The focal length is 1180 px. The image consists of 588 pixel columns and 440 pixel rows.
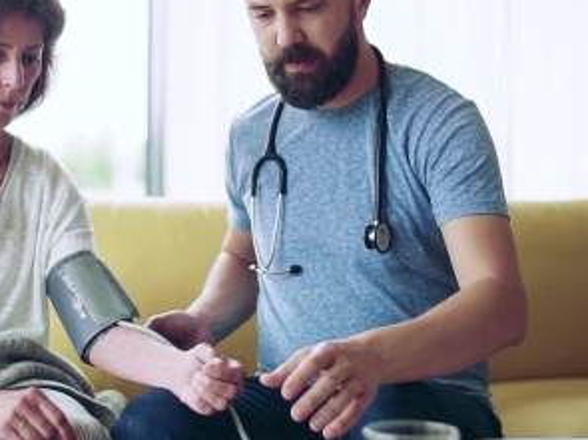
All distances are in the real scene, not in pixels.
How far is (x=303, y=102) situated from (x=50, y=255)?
1.67 feet

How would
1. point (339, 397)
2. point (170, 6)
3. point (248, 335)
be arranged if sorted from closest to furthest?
point (339, 397)
point (248, 335)
point (170, 6)

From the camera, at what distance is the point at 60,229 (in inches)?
79.2

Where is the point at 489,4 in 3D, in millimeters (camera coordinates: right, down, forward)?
(617, -683, 3790)

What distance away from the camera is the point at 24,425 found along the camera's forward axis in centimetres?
169

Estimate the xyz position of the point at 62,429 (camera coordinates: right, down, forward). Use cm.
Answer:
(-34, 31, 171)

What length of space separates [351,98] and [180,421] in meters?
0.63

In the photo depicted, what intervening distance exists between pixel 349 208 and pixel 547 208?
3.79ft

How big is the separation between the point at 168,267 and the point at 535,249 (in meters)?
0.90

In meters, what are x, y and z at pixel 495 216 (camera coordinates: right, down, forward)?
(0.30, -0.01, 1.79)

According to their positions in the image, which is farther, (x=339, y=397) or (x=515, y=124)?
(x=515, y=124)

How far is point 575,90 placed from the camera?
388cm

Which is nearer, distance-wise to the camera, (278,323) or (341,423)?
(341,423)

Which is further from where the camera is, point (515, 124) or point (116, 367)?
point (515, 124)

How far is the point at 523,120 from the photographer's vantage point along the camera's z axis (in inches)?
152

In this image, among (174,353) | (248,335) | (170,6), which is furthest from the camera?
(170,6)

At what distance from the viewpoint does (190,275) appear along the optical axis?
258cm

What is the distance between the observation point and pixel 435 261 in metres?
1.91

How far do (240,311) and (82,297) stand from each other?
320 mm

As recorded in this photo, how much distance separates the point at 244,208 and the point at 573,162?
6.59 ft

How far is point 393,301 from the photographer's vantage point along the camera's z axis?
187 centimetres

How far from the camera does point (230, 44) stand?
3.51m

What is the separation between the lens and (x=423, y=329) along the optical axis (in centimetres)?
162
